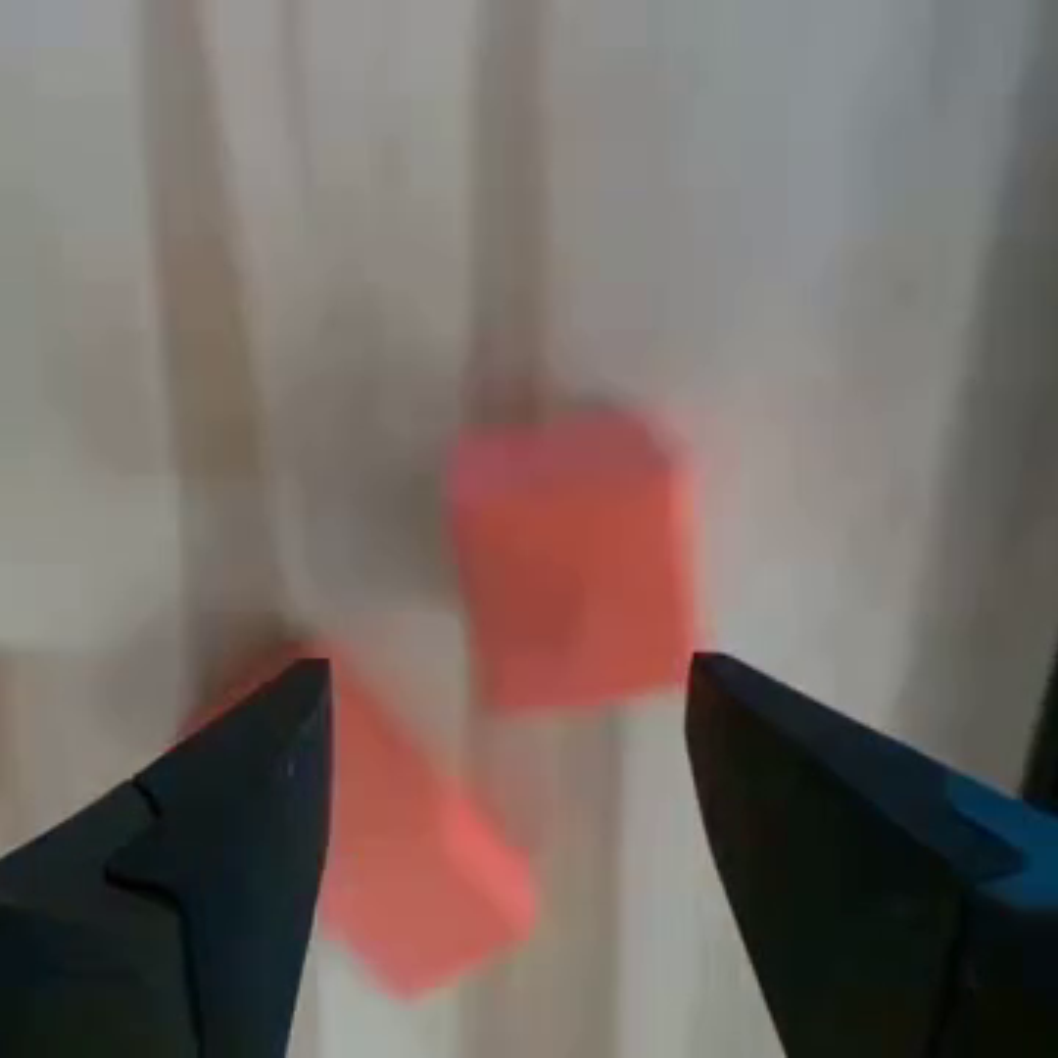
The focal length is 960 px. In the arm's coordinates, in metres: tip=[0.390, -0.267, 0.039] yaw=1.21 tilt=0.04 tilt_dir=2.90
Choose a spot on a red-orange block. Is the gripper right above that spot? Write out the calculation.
Red-orange block: at (565, 489)
Where the gripper would land: (509, 628)
Offset right in the image ≈ 0.007 m
Offset up in the image ≈ 0.019 m
Image right, in the arm's axes = (cos(yaw), sin(yaw)) = (cos(1.21), sin(1.21)) = (0.353, 0.936)
Image up, in the arm's axes = (-sin(yaw), cos(yaw)) = (-0.936, 0.353)
Move = offset right × image right + offset up × image up = 0.007 × (0.353, 0.936) + 0.019 × (-0.936, 0.353) = (-0.015, 0.013) m
New position = tip + move = (0.390, -0.267) + (-0.015, 0.013) = (0.375, -0.254) m
Distance to move = √((-0.015)² + 0.013²) = 0.01985 m
Lined up (within 0.02 m)? 0.01985 < 0.02, so yes
